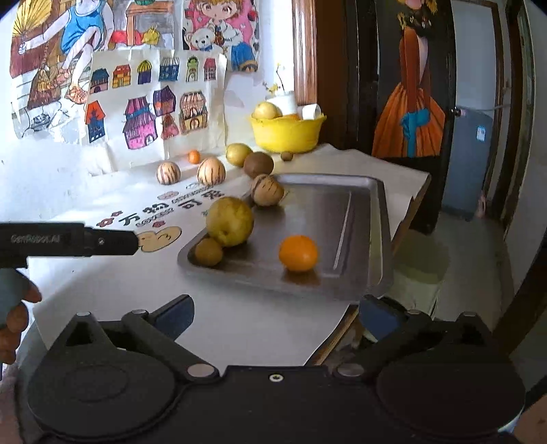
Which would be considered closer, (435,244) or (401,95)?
(435,244)

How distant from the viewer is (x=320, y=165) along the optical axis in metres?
0.548

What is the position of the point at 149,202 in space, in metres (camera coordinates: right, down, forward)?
(-0.219, -0.058, 0.396)

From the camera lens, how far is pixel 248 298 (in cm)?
20.8

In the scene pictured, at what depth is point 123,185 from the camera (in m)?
0.459

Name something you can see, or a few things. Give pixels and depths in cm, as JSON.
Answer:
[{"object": "yellow bowl", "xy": [287, 133], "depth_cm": 57.3}, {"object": "small brown kiwi", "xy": [209, 252], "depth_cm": 23.8}, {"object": "orange", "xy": [297, 253], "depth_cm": 21.3}, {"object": "large yellow fruit", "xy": [230, 221], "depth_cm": 24.7}, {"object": "striped melon", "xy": [267, 190], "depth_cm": 34.0}, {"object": "metal tray", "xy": [342, 290], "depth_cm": 19.7}]

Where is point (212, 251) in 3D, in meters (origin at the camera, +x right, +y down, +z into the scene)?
(-0.061, 0.014, 0.239)

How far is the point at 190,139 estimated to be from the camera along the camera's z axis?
55.3cm

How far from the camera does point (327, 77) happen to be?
2.174 feet

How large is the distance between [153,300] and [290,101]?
1.823 feet

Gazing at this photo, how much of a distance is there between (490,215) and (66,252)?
2.543 m

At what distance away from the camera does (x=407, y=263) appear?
0.658m

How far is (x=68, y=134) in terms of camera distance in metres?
0.328

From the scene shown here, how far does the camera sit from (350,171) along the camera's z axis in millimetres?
511

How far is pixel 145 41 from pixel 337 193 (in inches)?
19.69

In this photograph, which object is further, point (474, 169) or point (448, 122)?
point (474, 169)

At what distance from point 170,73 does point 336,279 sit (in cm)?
53.9

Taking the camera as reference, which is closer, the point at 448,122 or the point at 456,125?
the point at 448,122
